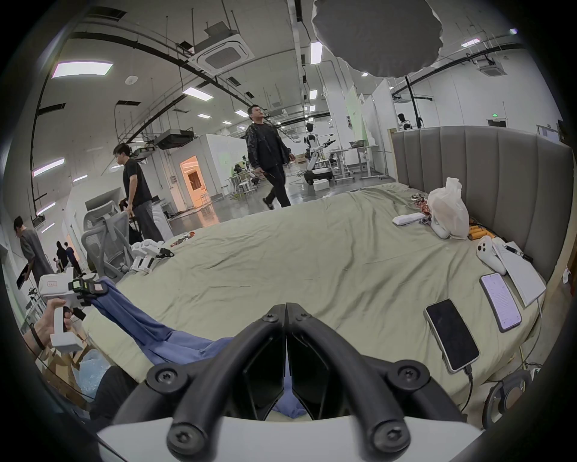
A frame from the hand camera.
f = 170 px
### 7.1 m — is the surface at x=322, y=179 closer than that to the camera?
Yes

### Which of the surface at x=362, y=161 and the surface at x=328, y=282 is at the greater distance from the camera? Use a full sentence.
Between the surface at x=362, y=161 and the surface at x=328, y=282, the object deeper in the scene is the surface at x=362, y=161.

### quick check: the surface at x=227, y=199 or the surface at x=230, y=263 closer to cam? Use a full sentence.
Between the surface at x=227, y=199 and the surface at x=230, y=263, the one that comes first in depth is the surface at x=230, y=263.

